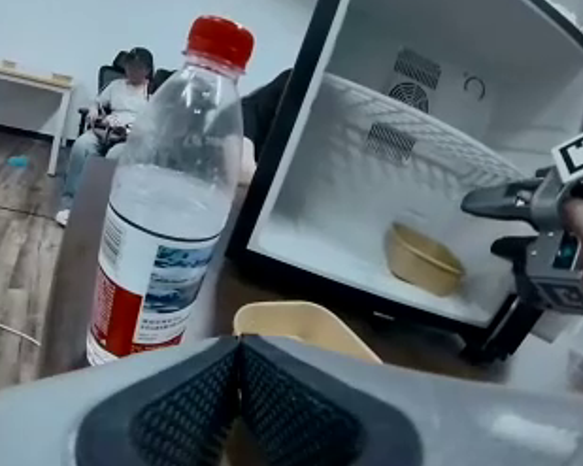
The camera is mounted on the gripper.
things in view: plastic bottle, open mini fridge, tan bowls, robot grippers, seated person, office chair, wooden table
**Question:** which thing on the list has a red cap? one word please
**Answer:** bottle

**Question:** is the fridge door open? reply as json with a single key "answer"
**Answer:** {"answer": "yes"}

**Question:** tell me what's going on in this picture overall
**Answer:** a gripper camera looks out over a dark surface with a clear plastic bottle and a tan container, next to a small open fridge that has another tan container inside. a second gripper reaches in from the right. in the background someone is sitting in a dark office chair in a room with a wood-look floor.

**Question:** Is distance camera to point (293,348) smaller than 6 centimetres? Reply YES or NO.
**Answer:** NO.

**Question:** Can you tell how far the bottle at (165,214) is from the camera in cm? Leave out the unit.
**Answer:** 12.0

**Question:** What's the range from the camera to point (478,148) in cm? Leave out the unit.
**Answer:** 34.1

